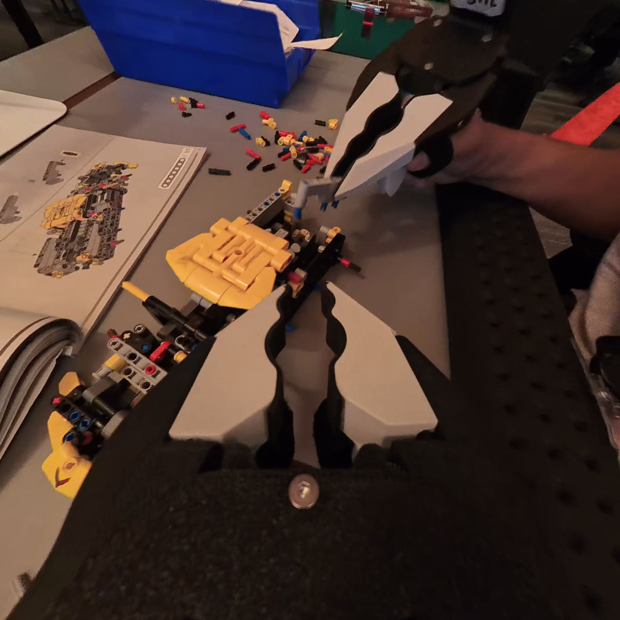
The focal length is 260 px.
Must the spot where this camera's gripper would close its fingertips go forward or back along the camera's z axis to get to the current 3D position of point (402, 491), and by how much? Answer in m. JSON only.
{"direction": "back", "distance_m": 0.103}

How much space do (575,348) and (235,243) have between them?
0.27 meters

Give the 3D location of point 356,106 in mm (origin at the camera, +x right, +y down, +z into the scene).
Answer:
(36, -157, 201)

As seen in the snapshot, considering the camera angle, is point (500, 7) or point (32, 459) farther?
point (500, 7)

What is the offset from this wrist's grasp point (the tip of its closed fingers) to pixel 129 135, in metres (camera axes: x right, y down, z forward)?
(-0.228, -0.207, 0.177)

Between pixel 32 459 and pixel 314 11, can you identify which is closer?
pixel 32 459

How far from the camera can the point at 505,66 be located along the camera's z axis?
0.68 m

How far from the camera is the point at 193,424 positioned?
6.5 centimetres

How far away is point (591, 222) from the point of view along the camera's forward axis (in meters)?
0.28

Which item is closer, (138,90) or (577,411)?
(577,411)

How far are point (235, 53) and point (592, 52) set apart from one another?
4.01 m

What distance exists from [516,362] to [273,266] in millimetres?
188

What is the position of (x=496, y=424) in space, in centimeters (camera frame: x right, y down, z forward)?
(11.9, 7.3, 16.7)

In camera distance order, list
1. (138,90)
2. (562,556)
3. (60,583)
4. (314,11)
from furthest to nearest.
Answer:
(314,11) → (138,90) → (562,556) → (60,583)

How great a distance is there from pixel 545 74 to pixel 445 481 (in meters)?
1.18

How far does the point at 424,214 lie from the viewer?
0.983 feet

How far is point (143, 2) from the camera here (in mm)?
324

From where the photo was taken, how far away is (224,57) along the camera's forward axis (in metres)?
0.35

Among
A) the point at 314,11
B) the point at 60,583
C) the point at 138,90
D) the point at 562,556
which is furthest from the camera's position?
the point at 314,11

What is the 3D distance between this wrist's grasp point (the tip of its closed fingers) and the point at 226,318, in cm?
6.2

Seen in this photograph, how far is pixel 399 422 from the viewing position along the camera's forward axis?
2.60 inches

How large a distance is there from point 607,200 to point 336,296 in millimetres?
341

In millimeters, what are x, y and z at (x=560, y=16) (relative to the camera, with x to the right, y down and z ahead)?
(686, -805, 714)

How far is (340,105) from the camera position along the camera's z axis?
425 millimetres

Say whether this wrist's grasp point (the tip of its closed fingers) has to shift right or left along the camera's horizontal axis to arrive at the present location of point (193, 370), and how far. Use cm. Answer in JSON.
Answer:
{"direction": "left", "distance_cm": 3.6}

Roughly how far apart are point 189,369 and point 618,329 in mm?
318

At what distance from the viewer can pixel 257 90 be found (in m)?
0.38
